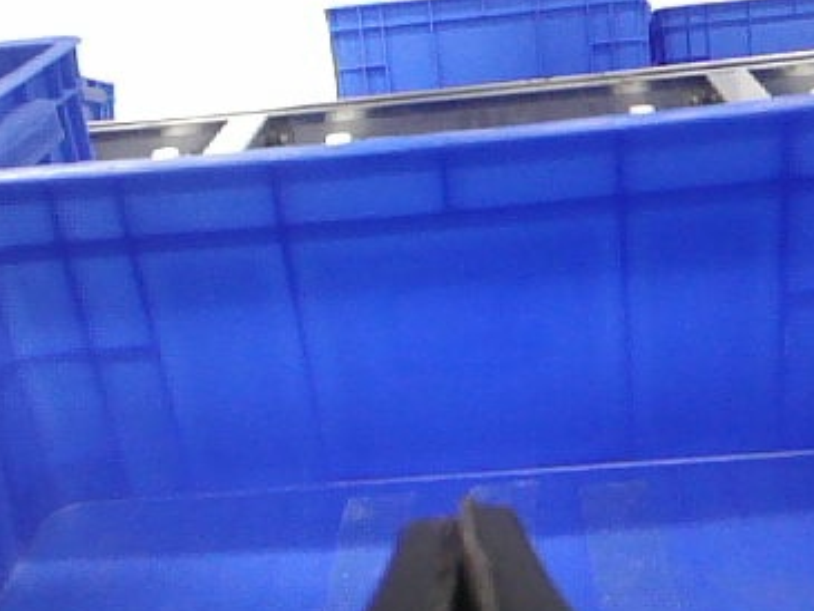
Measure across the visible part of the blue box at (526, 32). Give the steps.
Real size: about 42.3 cm
Edge pixels: (336, 53), (647, 20)
Size in the image = sqrt((647 - 336)^2 + (53 - 20)^2) = 313 px
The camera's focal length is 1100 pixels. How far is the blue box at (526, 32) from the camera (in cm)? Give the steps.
Depth = focal length * real size / size in the image = 1100 * 42.3 / 313 = 148.7 cm
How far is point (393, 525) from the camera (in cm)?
47.7
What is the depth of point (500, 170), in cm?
43.7
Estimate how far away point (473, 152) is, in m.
0.435
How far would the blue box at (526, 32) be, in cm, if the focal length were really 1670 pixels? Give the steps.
Depth = focal length * real size / size in the image = 1670 * 42.3 / 313 = 225.7 cm
